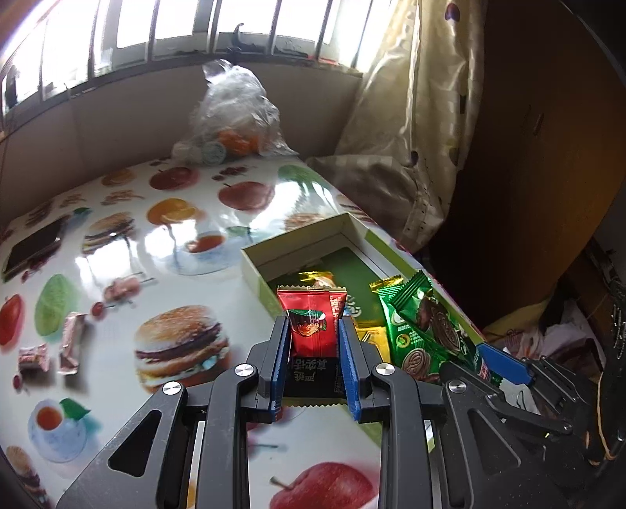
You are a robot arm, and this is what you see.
The red packet located at (x=313, y=319) is how far from the camera, in cm? -> about 11.6 centimetres
What margin of depth does the surface at (x=314, y=202) have over the open box located at (x=297, y=235), in cm? -> about 9.9 centimetres
Guess how far the bench located at (x=117, y=305) is from the lens. (in cm) -> about 18.6 centimetres
